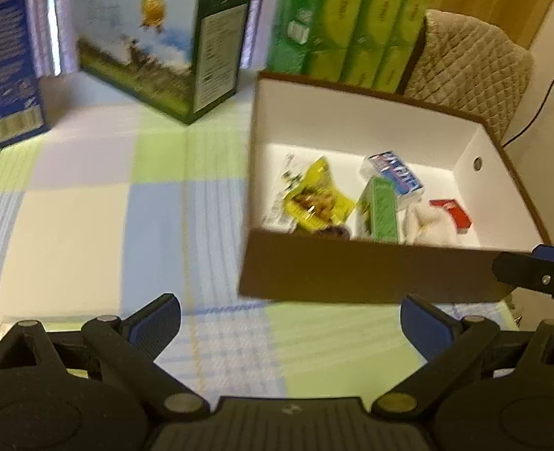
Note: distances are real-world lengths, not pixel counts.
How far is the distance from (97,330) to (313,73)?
1.577 ft

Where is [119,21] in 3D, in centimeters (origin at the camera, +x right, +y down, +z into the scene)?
(-23.1, -29.0, 43.2)

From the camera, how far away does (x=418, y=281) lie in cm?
34.3

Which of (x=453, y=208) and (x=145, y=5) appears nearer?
(x=145, y=5)

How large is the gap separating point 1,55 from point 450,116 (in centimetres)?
61.8

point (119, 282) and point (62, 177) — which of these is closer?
point (119, 282)

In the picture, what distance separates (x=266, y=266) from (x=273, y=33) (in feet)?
1.174

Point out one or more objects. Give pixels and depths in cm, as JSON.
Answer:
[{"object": "brown box", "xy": [369, 282], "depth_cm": 34.2}, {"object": "checked table", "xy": [105, 213], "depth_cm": 39.5}]

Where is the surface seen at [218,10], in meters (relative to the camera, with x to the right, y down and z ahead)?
(-0.077, -0.271, 0.403)

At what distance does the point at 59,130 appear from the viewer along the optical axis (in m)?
0.460

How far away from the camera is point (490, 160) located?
0.457 m

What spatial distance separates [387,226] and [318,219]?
7.8 cm

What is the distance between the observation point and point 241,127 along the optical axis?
53.1 cm

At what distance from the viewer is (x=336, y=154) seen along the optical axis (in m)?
0.528

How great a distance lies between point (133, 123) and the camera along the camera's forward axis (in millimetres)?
496

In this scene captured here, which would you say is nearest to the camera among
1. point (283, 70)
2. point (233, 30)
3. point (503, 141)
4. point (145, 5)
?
point (145, 5)

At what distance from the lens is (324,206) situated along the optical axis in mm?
420

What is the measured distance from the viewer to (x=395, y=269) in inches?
12.62
